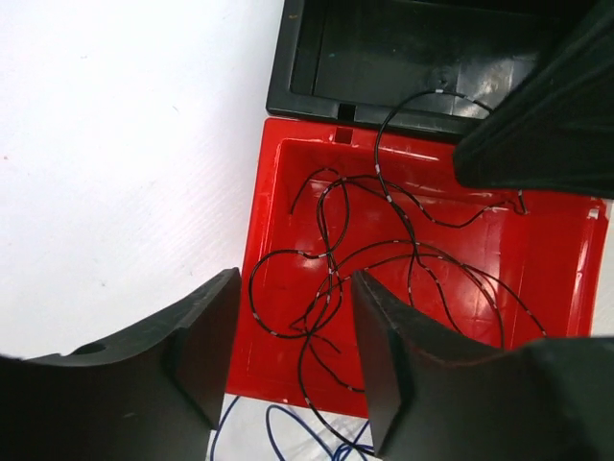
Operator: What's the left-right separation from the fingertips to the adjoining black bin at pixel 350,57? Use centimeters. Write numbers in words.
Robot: Three centimetres right
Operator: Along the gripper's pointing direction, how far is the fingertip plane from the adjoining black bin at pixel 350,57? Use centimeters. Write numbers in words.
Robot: Fifteen centimetres
